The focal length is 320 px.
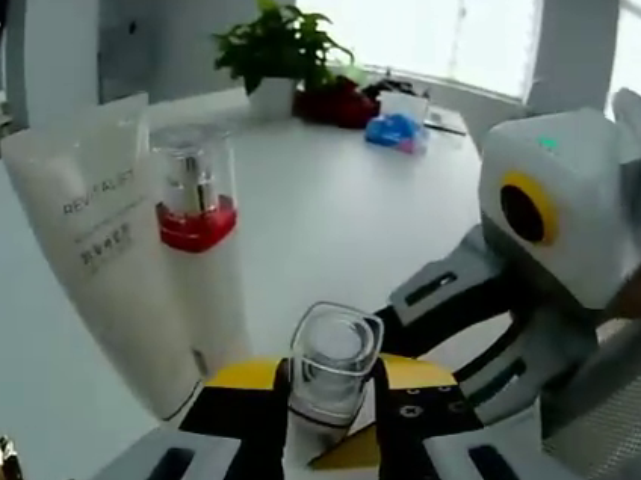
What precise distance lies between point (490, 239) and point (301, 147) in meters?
0.574

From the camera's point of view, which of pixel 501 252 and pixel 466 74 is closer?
pixel 501 252

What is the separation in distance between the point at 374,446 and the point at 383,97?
763 millimetres

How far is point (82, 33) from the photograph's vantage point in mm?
1574

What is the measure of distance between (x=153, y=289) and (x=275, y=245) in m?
0.236

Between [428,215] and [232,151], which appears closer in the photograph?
[428,215]

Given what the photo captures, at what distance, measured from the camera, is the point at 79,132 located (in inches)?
2.80

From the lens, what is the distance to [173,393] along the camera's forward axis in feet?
0.456

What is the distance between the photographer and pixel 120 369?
113 mm

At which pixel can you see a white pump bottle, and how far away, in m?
(198, 252), 0.133 m

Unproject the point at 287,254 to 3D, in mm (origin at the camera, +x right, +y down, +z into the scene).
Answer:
(-34, 15, 339)

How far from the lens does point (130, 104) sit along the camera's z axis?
89mm

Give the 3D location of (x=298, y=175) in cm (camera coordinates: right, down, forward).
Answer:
(-3.6, -10.6, 52.3)

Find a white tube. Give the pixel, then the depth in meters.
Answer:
(109, 245), 0.090 meters

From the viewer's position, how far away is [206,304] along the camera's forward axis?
148 millimetres

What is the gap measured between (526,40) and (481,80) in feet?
1.527

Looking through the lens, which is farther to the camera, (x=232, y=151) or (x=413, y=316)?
(x=232, y=151)

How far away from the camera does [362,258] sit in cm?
34.5

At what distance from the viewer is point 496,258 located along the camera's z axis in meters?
0.135

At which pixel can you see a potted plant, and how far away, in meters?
(280, 47), 0.718 meters
